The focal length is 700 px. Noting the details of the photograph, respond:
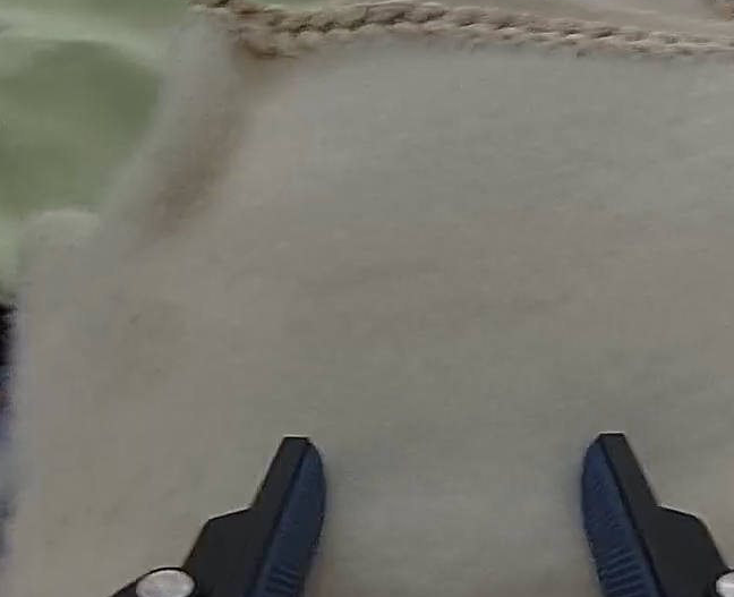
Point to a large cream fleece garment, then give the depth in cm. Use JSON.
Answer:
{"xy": [671, 286], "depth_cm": 12.9}

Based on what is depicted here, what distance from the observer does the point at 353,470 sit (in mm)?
125

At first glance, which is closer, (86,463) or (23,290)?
(86,463)

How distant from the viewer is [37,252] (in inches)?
6.59

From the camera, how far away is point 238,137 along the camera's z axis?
173mm

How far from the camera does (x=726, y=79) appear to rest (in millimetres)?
157

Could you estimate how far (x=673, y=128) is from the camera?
5.90 inches

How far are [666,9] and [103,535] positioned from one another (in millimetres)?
222

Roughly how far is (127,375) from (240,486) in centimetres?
3.7

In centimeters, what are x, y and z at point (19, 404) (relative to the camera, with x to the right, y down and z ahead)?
(-8.0, 2.4, 14.5)

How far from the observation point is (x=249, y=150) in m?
0.170

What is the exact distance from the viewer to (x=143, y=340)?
14.7cm

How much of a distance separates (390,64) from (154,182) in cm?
6.8

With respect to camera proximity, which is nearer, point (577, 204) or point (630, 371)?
point (630, 371)

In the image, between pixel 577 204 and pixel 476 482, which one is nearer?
pixel 476 482

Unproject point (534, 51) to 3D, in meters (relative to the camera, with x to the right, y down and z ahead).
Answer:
(0.043, -0.064, 0.170)

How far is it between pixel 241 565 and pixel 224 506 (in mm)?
42

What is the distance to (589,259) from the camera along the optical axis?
0.446ft
